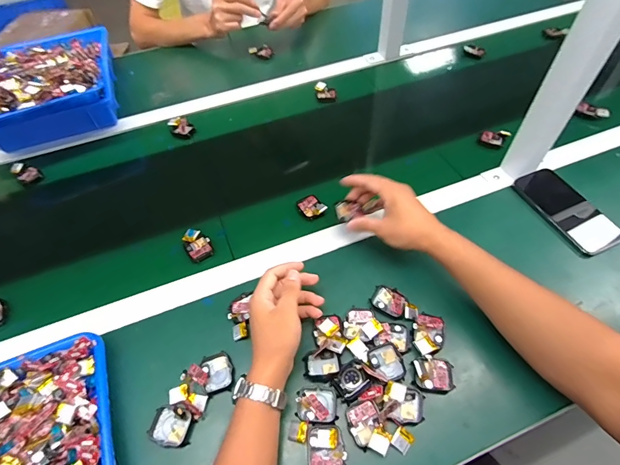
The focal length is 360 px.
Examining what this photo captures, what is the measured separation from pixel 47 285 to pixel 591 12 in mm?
787

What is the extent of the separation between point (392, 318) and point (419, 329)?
0.115 feet

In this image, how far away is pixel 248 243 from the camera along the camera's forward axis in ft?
1.824

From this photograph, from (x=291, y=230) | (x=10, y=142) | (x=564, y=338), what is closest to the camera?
(x=564, y=338)

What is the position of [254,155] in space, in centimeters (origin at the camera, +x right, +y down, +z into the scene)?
(-17.7, -24.4, 113.6)

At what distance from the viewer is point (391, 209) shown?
46.4 centimetres

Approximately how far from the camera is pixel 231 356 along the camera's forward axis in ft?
1.460

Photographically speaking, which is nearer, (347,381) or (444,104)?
(347,381)

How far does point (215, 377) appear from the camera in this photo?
431 mm

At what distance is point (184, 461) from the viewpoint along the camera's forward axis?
38.7 cm

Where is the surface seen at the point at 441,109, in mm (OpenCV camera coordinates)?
(372, -348, 1016)

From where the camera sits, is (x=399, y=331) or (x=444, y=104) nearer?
(x=399, y=331)

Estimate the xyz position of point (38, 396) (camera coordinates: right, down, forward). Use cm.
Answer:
(-30.8, 18.6, 40.7)

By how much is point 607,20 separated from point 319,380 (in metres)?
0.532

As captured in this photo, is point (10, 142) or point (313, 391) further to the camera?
point (10, 142)

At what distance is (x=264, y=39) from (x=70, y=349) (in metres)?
0.840

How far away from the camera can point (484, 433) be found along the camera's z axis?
0.389m

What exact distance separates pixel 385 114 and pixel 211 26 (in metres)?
0.536

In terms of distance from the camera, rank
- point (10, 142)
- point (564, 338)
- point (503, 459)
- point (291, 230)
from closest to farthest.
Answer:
point (564, 338)
point (291, 230)
point (10, 142)
point (503, 459)

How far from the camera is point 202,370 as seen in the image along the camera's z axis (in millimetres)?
433

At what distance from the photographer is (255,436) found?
350 mm

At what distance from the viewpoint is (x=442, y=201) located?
0.589m

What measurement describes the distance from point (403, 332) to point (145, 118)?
0.653 meters
